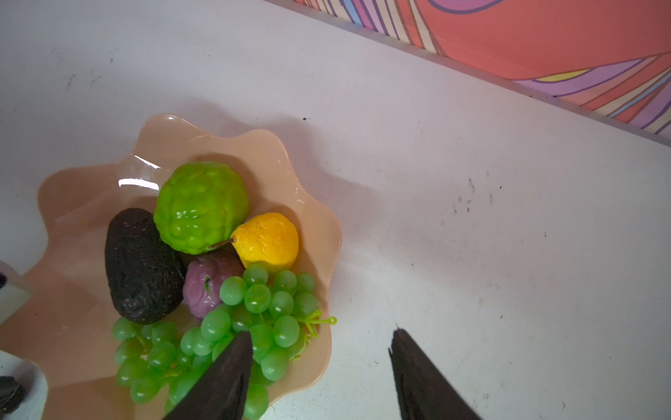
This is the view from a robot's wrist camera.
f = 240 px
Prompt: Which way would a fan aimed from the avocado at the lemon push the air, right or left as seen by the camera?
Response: right

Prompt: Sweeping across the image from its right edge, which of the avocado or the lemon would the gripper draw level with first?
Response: the lemon

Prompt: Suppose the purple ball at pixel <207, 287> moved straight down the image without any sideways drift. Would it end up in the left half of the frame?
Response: yes

